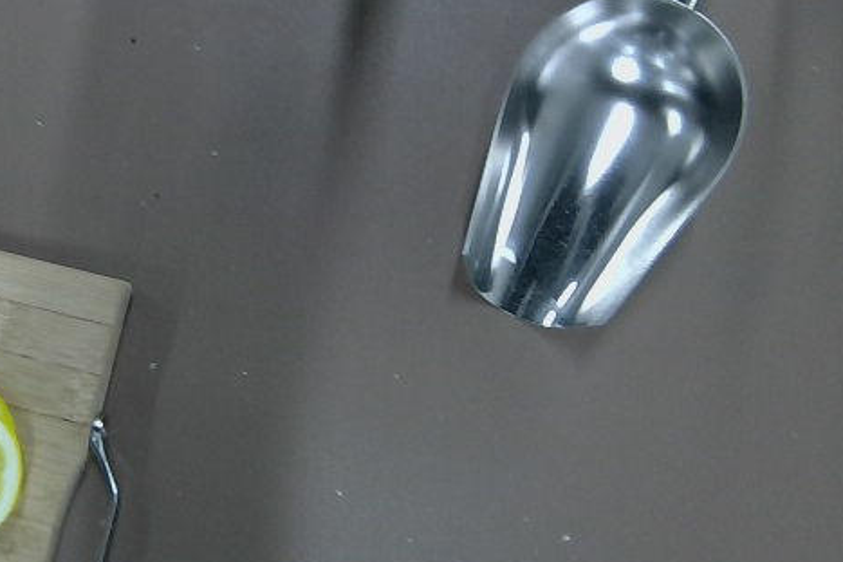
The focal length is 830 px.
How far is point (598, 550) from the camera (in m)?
0.37
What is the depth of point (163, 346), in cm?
38.9
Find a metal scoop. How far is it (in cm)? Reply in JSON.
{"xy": [621, 118], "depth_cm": 36.0}
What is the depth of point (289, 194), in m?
0.39
